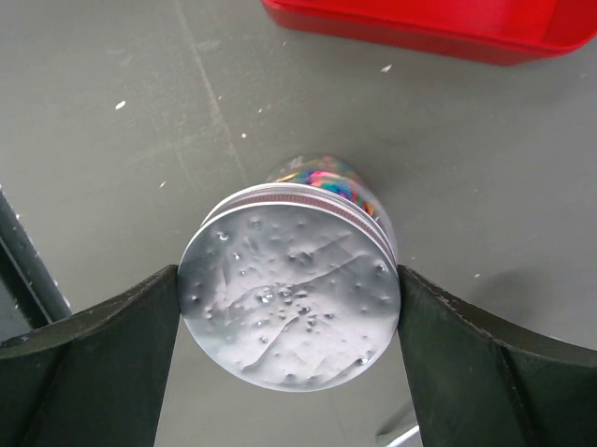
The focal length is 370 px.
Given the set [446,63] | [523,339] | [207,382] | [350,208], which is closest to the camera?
[523,339]

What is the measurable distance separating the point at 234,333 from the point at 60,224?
0.23 meters

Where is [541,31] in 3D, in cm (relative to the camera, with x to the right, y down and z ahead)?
(15.4, -12.2, 23.0)

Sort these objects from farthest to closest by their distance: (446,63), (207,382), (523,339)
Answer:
(207,382), (446,63), (523,339)

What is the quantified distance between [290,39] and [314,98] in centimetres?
4.1

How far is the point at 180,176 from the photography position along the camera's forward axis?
27.2cm

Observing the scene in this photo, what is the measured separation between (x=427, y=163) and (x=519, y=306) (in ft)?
0.46

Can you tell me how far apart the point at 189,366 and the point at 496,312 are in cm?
26.1

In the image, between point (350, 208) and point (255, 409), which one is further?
point (255, 409)

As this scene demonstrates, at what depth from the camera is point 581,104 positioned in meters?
0.24

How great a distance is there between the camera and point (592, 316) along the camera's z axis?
28.7 cm

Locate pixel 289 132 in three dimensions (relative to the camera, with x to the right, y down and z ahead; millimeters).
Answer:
(-6, -64, 259)

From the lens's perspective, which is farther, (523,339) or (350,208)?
(350,208)

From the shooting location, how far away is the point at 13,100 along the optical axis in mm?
262

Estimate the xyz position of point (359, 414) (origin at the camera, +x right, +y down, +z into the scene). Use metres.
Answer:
(0.055, 0.171, 0.324)

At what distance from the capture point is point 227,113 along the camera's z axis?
258 millimetres

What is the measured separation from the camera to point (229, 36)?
0.24 metres

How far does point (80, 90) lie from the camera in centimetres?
25.8

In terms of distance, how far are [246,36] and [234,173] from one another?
9.2 cm

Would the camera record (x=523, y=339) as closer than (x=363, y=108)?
Yes

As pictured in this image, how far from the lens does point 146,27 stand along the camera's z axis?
0.802 feet

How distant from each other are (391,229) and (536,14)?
0.16 meters

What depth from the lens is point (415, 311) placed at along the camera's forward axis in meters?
0.12
